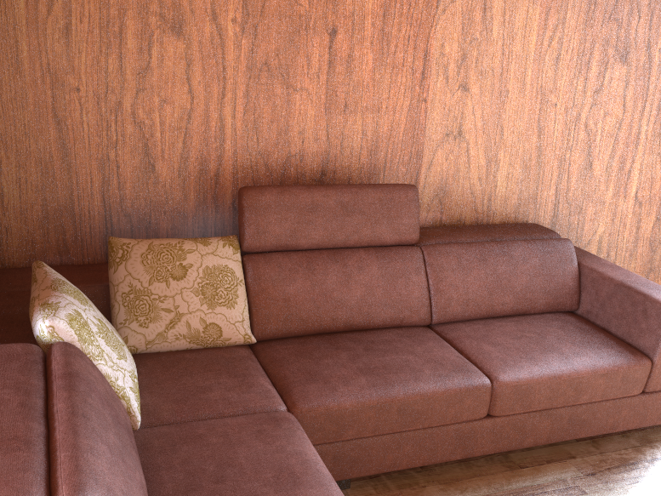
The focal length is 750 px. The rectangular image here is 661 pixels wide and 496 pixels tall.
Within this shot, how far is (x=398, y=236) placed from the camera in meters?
2.58

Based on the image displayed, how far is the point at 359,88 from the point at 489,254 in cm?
75

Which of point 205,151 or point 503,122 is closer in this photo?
point 205,151

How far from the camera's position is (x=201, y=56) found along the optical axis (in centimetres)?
243

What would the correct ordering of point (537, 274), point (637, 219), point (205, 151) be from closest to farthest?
point (205, 151) < point (537, 274) < point (637, 219)

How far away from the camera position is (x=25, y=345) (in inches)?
65.9

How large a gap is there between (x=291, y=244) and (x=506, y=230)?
906 mm

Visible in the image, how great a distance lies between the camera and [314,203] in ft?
8.10

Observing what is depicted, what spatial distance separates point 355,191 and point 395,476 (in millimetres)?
922

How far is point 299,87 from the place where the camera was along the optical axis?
101 inches

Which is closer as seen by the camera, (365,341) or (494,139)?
(365,341)

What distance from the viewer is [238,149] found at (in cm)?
256

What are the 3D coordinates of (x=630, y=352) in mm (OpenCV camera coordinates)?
(991, 345, 2453)

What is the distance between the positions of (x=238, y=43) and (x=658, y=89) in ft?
5.84

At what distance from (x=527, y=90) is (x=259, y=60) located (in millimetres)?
1068

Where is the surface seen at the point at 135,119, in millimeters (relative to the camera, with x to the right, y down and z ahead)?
(-616, -407, 2415)

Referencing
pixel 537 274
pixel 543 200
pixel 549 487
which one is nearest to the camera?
pixel 549 487

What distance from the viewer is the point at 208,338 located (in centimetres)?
226

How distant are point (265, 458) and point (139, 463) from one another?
0.29 metres

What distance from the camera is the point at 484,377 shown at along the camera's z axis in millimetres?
2235

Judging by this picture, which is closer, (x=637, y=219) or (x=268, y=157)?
(x=268, y=157)

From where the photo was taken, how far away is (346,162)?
2711 millimetres

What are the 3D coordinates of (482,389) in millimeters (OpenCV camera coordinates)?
(449, 416, 2206)
